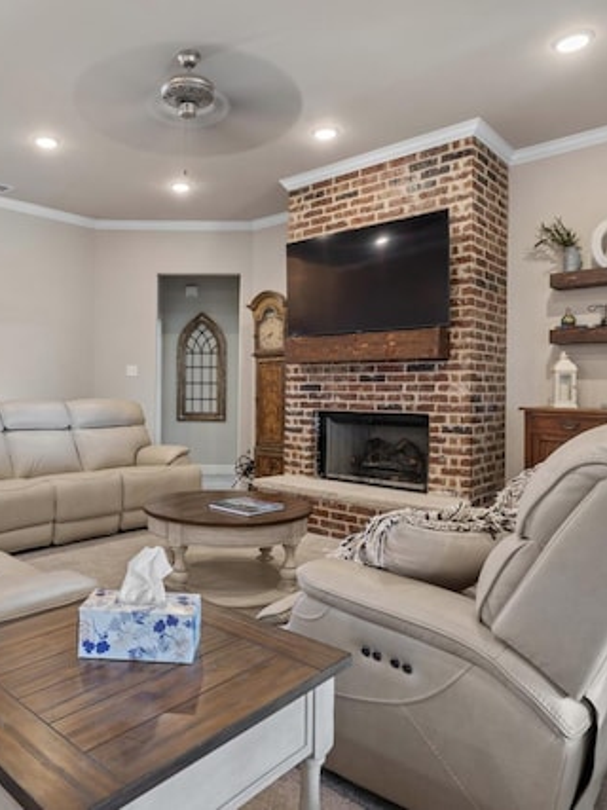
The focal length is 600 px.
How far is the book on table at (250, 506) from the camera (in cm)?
309.8
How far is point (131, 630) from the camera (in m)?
1.12
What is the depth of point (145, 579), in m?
1.16
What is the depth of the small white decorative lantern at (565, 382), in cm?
390.8
